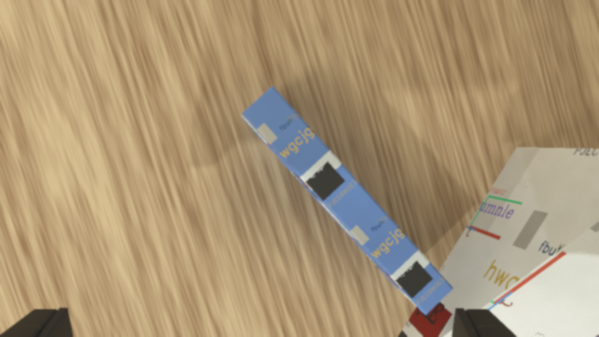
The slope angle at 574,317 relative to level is 33°.
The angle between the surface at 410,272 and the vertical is 90°.
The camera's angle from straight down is 7°.
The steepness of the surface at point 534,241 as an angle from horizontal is 90°.
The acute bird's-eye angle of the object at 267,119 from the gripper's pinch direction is 48°.
